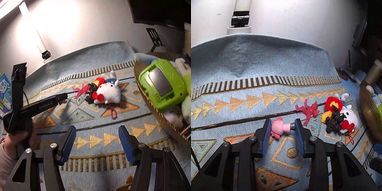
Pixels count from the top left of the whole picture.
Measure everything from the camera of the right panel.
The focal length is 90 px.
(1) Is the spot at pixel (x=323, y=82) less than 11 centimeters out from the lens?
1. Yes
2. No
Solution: 2.
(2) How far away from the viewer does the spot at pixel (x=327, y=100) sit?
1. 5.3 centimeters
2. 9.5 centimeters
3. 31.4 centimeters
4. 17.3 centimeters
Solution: 4.
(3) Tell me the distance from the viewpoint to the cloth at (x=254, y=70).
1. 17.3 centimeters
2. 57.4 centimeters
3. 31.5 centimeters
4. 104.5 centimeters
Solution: 1.
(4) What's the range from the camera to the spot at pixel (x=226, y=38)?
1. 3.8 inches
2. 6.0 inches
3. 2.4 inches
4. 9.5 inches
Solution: 1.
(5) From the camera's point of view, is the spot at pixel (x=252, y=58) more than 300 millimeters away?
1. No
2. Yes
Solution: 1.
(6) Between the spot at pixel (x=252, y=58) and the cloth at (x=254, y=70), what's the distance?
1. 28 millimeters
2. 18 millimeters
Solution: 1.
